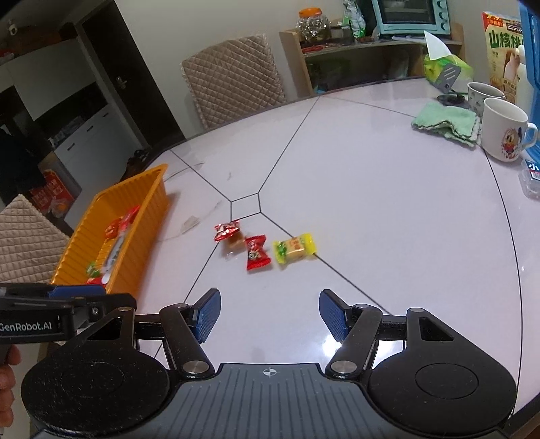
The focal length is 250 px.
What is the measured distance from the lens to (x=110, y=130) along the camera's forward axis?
230.2cm

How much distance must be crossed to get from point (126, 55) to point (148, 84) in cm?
50.8

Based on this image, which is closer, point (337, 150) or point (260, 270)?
point (260, 270)

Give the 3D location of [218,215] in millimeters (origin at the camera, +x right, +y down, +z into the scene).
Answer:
(-79, -28, 378)

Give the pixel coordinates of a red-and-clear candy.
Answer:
(230, 233)

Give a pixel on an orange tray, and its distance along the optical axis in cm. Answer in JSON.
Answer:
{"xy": [142, 189], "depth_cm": 43.8}

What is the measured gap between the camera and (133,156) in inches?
106.72

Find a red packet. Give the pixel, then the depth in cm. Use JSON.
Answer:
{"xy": [255, 253], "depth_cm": 28.2}

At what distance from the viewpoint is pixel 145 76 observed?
226.2 centimetres

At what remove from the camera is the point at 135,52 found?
202.0 cm

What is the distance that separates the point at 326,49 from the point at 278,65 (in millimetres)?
445

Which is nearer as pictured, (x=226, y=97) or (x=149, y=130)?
(x=226, y=97)

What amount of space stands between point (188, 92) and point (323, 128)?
1134mm

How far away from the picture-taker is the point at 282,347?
0.725 ft

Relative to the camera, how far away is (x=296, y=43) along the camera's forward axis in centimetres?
78.5

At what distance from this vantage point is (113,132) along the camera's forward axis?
2.351 metres

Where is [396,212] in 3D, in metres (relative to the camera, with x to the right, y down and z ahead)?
(0.154, -0.026, 0.279)

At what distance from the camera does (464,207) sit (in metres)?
0.247

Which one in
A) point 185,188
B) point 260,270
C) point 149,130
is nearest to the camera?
point 260,270

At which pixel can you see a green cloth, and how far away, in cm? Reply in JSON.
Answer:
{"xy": [446, 123], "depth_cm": 31.9}

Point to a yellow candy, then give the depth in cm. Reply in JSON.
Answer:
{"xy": [294, 251], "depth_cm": 27.3}

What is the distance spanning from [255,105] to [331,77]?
1.586 feet
